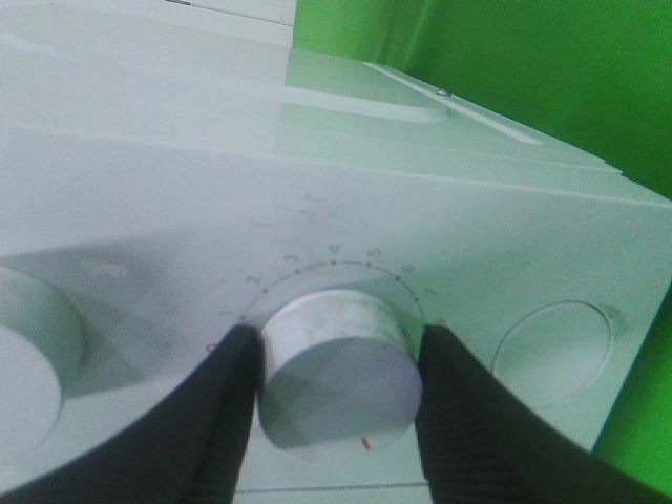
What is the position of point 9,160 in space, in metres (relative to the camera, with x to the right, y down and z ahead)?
(-0.058, -0.013, 0.095)

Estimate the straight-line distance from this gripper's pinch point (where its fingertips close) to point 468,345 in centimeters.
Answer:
3.3

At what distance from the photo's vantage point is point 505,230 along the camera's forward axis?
116mm

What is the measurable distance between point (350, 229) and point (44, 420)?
0.070 m

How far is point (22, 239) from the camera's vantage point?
10.0 centimetres

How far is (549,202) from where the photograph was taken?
0.115 metres

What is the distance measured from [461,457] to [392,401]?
0.081ft

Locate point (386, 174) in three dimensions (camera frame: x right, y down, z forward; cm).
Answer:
(1.0, -1.2, 10.7)

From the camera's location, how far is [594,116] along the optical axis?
7.37 inches

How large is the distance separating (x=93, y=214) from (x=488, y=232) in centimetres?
8.1

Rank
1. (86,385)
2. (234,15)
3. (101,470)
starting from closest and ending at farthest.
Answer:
(101,470) < (86,385) < (234,15)

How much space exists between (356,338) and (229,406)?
27mm

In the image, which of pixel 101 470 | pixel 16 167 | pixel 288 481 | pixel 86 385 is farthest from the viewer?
pixel 288 481

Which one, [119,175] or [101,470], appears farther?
[119,175]

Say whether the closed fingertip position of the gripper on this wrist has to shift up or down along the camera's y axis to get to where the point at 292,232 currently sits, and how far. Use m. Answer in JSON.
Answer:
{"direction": "up", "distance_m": 0.031}

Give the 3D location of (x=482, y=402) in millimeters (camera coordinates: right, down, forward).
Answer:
(24, 28, 89)

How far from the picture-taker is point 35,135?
3.68 inches

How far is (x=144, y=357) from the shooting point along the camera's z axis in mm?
116

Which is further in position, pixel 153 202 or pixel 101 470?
pixel 153 202

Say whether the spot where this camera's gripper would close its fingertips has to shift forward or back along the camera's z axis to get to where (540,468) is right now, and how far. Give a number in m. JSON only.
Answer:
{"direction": "back", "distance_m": 0.050}

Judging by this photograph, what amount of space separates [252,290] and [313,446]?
0.036 metres

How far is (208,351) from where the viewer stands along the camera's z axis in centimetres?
11.8

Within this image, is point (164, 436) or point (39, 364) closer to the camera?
point (164, 436)

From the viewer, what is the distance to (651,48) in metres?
0.167

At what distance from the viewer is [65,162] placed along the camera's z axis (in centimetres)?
9.6

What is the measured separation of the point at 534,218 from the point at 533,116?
119 millimetres

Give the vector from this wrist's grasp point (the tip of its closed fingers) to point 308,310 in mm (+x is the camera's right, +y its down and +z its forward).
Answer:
(-6, -15, -10)
